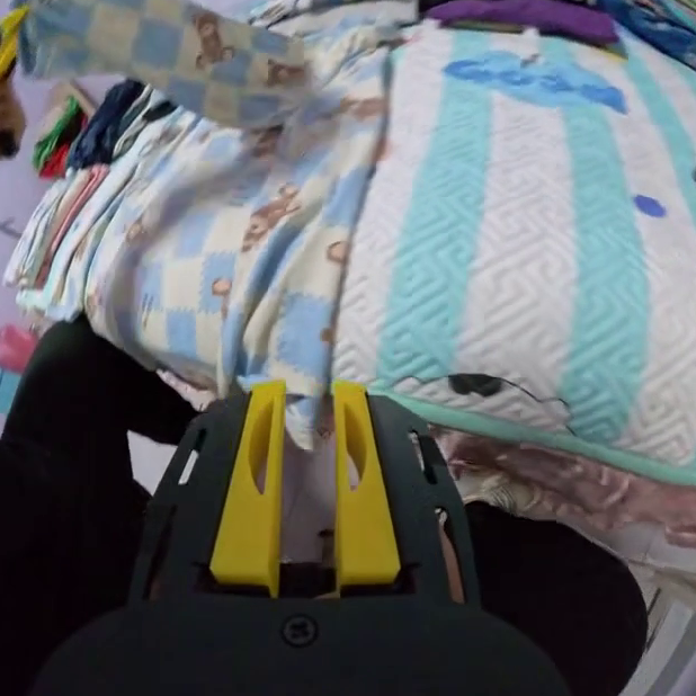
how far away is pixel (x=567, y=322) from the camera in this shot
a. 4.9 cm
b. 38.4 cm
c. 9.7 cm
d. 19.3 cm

d

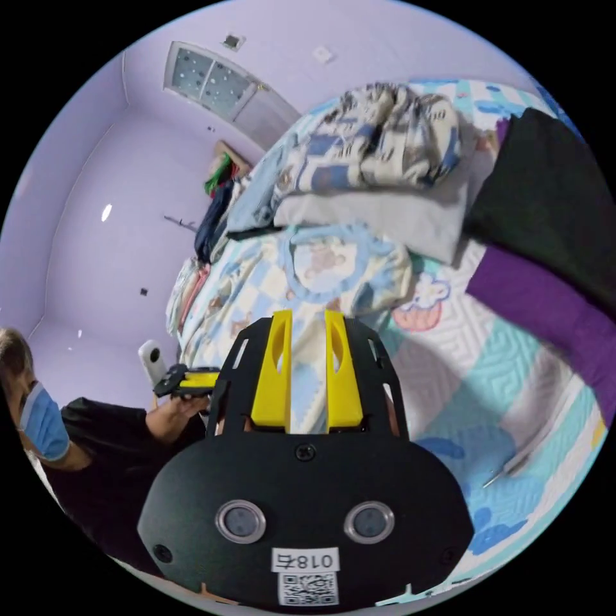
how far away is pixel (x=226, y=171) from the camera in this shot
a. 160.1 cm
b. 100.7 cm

a

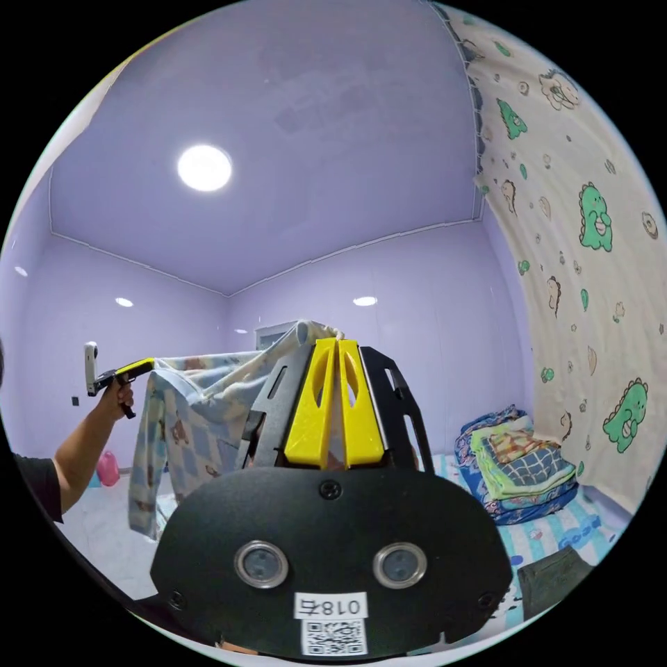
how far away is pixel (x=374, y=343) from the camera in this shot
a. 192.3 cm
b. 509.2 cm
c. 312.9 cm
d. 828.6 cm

a

